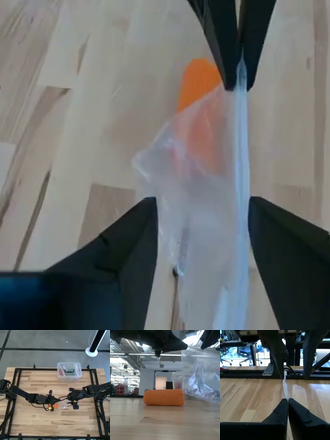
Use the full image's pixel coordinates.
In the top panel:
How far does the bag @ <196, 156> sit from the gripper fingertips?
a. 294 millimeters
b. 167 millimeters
b.
